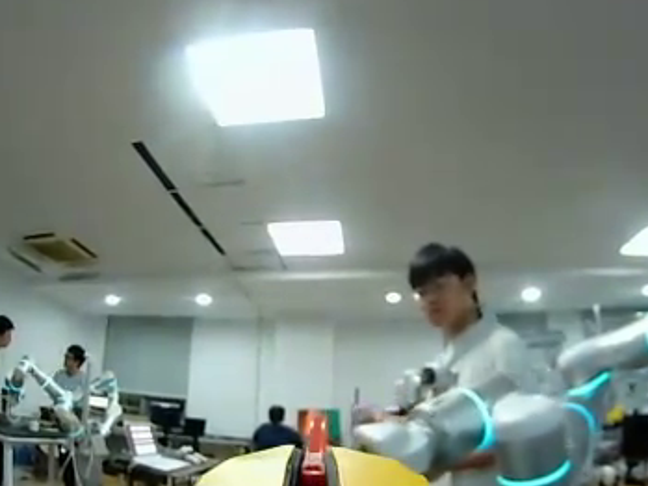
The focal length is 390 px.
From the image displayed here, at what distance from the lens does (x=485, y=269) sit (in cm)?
421.7

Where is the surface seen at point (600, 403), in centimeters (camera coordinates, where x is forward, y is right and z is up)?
(60.8, 57.0, -31.2)

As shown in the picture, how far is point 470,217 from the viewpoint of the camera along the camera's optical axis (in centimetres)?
314.0

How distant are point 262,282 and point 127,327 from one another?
2725mm

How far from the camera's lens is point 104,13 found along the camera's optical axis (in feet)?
4.37

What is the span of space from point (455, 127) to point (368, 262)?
211.7 centimetres

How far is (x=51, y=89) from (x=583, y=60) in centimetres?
279.8

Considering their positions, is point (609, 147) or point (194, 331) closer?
point (609, 147)

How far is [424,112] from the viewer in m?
2.04

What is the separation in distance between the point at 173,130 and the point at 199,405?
4127 mm

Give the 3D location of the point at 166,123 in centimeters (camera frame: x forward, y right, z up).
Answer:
(206.6, -89.7, 70.4)

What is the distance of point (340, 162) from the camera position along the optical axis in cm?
249.2

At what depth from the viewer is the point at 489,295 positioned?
466.1 cm

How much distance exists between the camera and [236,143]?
2.29 meters

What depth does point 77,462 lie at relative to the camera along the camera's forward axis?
6.839 ft

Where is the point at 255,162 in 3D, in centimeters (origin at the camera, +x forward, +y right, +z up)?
(246.9, -43.7, 52.3)

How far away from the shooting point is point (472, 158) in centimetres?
240.5

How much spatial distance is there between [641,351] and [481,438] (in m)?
0.43

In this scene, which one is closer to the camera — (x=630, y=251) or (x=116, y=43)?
(x=116, y=43)

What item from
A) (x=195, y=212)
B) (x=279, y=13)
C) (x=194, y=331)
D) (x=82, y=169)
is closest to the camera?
(x=279, y=13)

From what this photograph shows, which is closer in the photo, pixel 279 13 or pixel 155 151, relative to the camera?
pixel 279 13

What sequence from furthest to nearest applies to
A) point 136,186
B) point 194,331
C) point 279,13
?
point 194,331 → point 136,186 → point 279,13

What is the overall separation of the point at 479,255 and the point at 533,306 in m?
2.04
